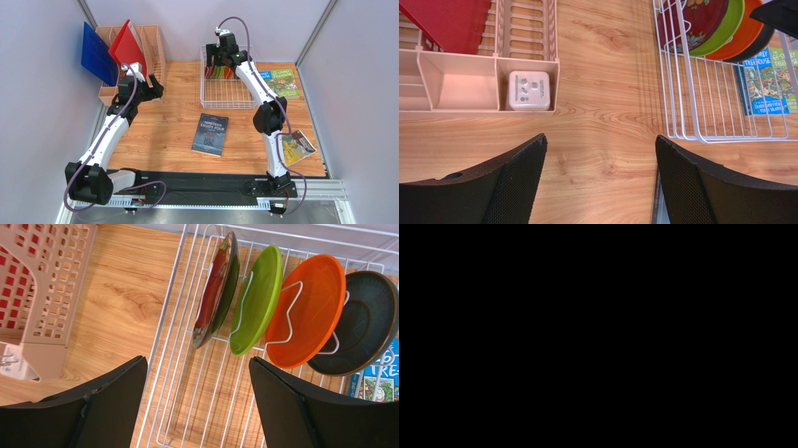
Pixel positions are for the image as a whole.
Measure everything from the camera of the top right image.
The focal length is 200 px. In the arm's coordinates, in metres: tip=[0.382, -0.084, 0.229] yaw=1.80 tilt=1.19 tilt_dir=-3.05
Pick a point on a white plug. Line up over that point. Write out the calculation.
White plug: pixel (529, 90)
Spot straight below the gripper: (558, 158)
Offset right in the image ≈ -0.058 m
Offset up in the image ≈ 0.090 m
Image right, in the arm's axes = (cos(yaw), sin(yaw)) = (cos(1.80), sin(1.80)) = (-0.227, 0.974)
Image up, in the arm's axes = (-sin(yaw), cos(yaw)) = (-0.974, -0.227)
Move = offset right × image right + offset up × image up = -0.058 × (-0.227, 0.974) + 0.090 × (-0.974, -0.227) = (-0.074, -0.077) m
Target = tip + move = (0.382, -0.084) + (-0.074, -0.077) = (0.308, -0.161) m
Distance to move = √((-0.074)² + (-0.077)²) = 0.107 m
Lined up before the move (within 0.02 m)? 0.107 ≥ 0.02, so no
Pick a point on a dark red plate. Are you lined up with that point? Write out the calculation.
Dark red plate: pixel (699, 19)
Spot straight below the gripper: (558, 158)
Offset right in the image ≈ 0.238 m
Offset up in the image ≈ 0.269 m
Image right, in the arm's axes = (cos(yaw), sin(yaw)) = (cos(1.80), sin(1.80)) = (-0.227, 0.974)
Image up, in the arm's axes = (-sin(yaw), cos(yaw)) = (-0.974, -0.227)
Move = offset right × image right + offset up × image up = 0.238 × (-0.227, 0.974) + 0.269 × (-0.974, -0.227) = (-0.316, 0.171) m
Target = tip + move = (0.382, -0.084) + (-0.316, 0.171) = (0.066, 0.087) m
Distance to move = √((-0.316)² + 0.171²) = 0.359 m
Lined up (within 0.02 m)? 0.359 ≥ 0.02, so no
